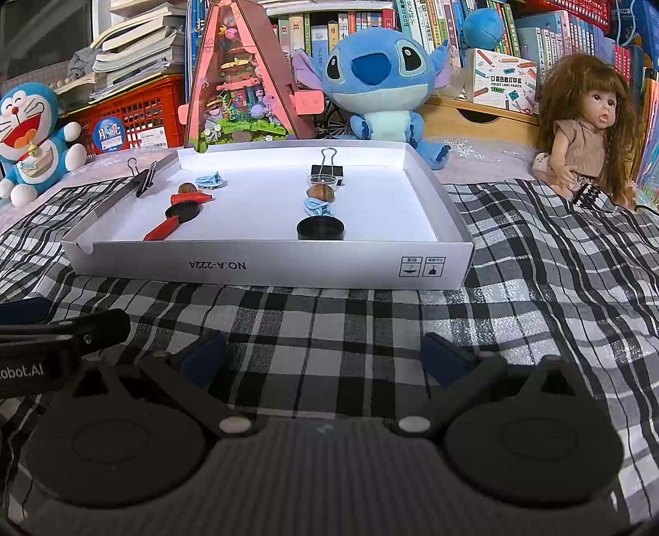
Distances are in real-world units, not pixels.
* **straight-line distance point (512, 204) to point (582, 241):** 86 mm
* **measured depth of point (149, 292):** 181 mm
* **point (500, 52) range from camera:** 376 mm
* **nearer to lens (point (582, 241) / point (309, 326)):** Point (309, 326)
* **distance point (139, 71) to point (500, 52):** 632 mm
